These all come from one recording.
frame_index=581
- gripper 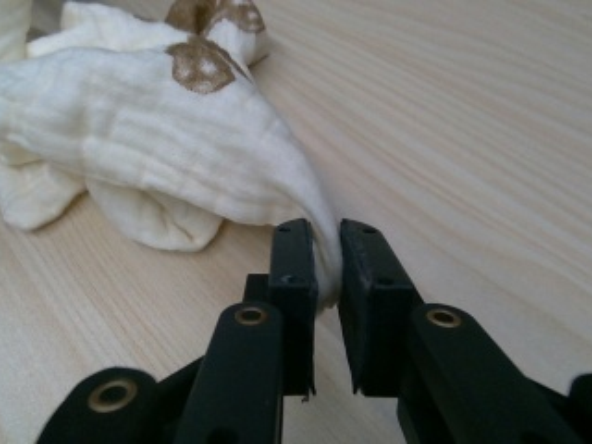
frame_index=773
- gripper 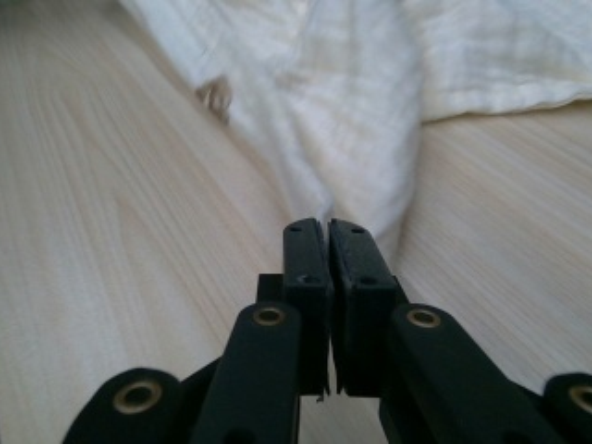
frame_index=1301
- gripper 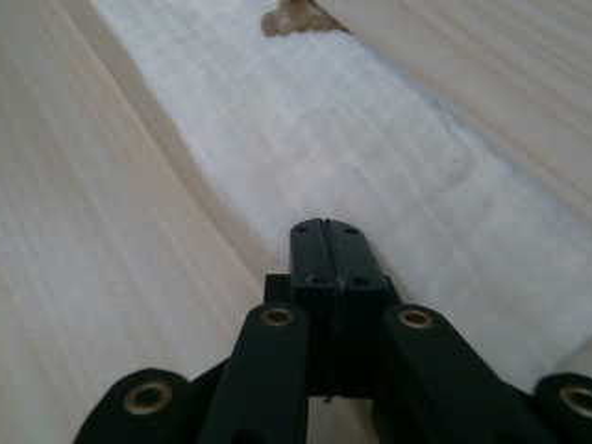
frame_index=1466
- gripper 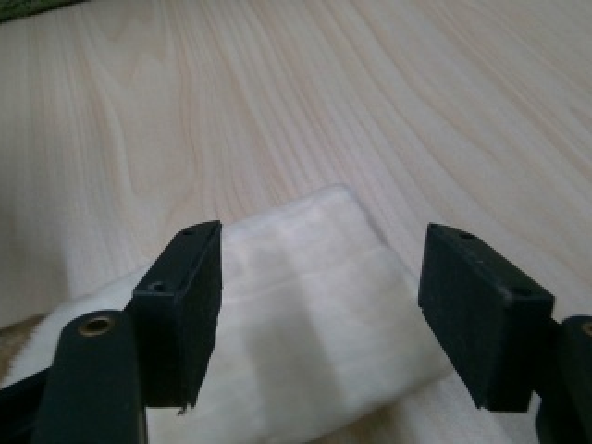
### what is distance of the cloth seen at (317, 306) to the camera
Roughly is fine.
In camera coordinates, the cloth seen at (317, 306) has a depth of 5 inches.

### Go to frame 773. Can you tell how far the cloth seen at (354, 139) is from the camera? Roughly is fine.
The cloth seen at (354, 139) is at a depth of 7 inches.

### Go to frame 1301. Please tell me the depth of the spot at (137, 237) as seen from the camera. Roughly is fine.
In camera coordinates, the spot at (137, 237) has a depth of 5 inches.

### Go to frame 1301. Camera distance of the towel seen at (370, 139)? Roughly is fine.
The towel seen at (370, 139) appears at a camera distance of 5 inches.

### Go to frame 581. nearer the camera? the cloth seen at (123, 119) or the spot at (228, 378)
In the comparison between the cloth seen at (123, 119) and the spot at (228, 378), the closer to the camera is the spot at (228, 378).

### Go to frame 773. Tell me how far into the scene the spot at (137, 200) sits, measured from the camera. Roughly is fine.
The spot at (137, 200) sits 7 inches from the camera.

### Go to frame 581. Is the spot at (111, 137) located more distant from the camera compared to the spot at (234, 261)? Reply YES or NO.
NO

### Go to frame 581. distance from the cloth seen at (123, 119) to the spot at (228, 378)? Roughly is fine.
Measured in 3D, the distance from the cloth seen at (123, 119) to the spot at (228, 378) is 3 inches.

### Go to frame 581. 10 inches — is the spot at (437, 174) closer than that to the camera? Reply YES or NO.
YES

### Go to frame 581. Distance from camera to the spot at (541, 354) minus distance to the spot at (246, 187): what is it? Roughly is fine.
Seen from the camera, the spot at (541, 354) lies further off than the spot at (246, 187) by about 1 inch.

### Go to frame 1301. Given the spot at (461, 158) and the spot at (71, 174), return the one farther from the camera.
Of the spot at (461, 158) and the spot at (71, 174), the more remote from the camera is the spot at (71, 174).

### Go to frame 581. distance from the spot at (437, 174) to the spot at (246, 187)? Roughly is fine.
The Euclidean distance from the spot at (437, 174) to the spot at (246, 187) measures 4 inches.

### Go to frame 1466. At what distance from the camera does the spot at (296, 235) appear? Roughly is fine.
Along the camera's viewing axis, the spot at (296, 235) is 6 inches out.

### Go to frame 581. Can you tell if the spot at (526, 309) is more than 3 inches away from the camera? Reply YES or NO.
YES

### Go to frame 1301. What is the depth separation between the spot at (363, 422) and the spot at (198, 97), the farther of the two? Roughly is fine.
The front-to-back separation from the spot at (363, 422) back to the spot at (198, 97) is 3 inches.

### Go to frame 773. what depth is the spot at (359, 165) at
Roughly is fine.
The depth of the spot at (359, 165) is 6 inches.

